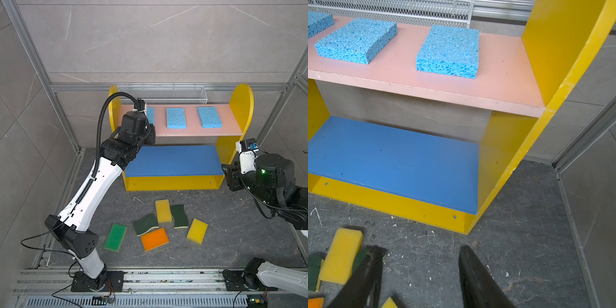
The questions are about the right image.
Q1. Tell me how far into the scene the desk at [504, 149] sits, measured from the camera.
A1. Around 12 inches

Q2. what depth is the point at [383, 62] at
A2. Around 8 inches

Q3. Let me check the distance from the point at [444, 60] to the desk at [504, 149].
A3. Around 6 inches

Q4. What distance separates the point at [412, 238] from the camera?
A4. Around 18 inches

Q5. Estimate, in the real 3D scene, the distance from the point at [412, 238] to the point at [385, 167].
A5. Around 8 inches

